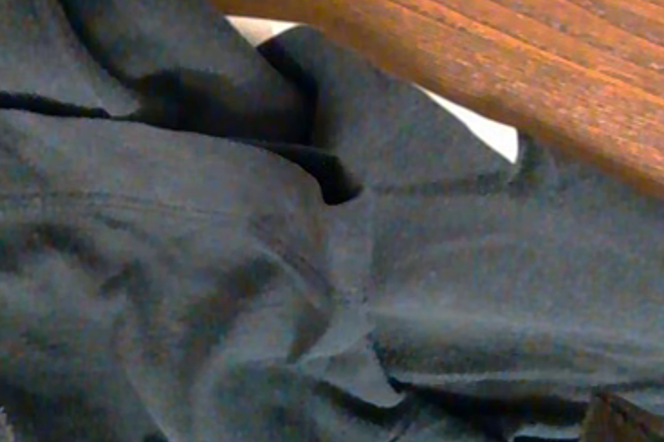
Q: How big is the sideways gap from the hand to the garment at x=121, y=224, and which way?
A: left 1.9 in
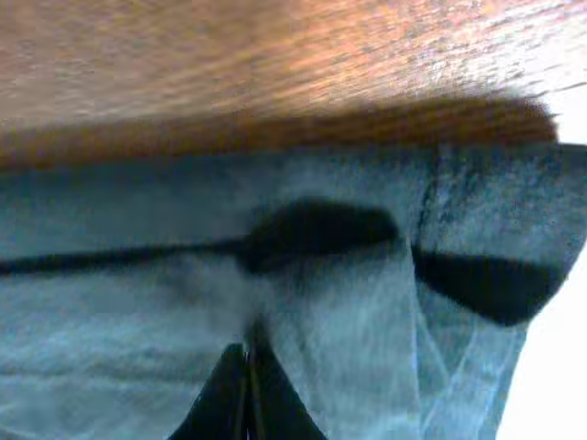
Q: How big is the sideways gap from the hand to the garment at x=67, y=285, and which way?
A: left 2.0 in
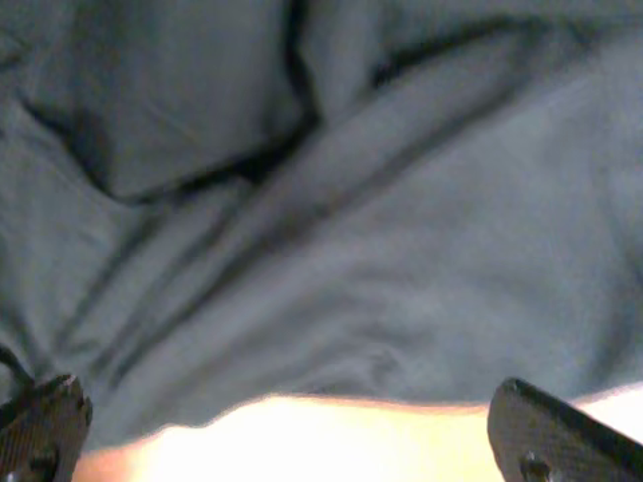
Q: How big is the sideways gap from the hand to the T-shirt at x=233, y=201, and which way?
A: left 1.2 in
